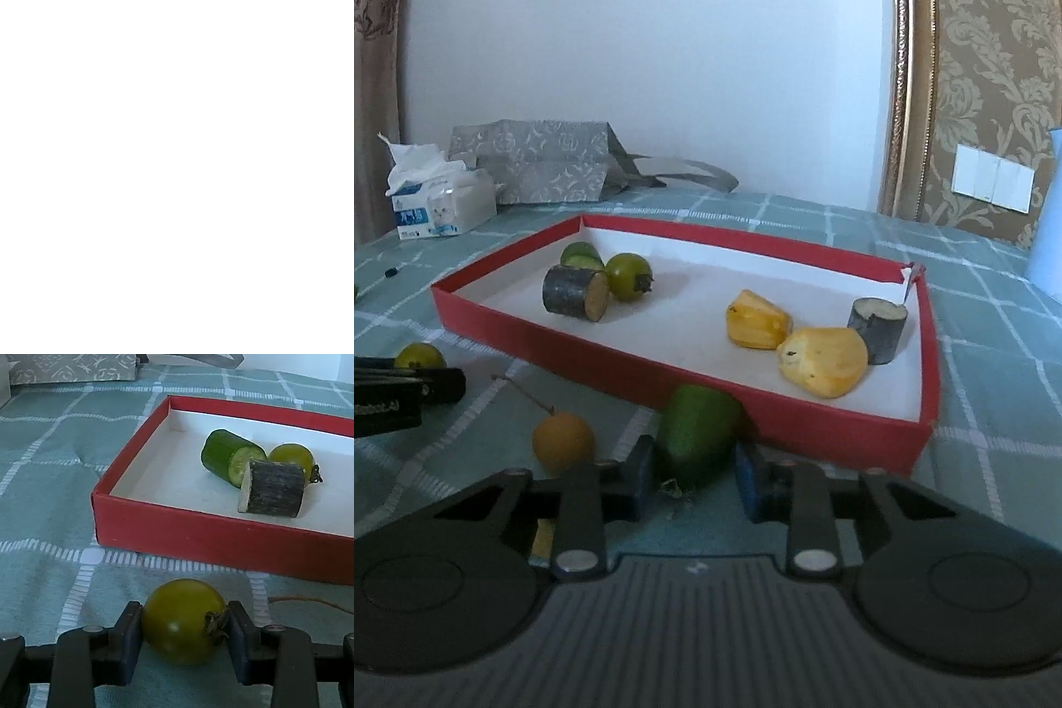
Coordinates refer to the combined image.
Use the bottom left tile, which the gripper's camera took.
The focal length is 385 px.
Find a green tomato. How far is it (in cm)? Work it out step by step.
Position in the image: (183, 622)
Endpoints: (170, 661), (192, 579)
Size in the image = √((192 − 170)² + (661 − 579)²) = 85 px
Actual size ≈ 3.1 cm
Depth = focal length × actual size / size in the image = 385 × 3.1 / 85 = 14.0 cm
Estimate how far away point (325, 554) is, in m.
0.183
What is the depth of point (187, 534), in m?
0.194
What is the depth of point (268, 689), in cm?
14.3
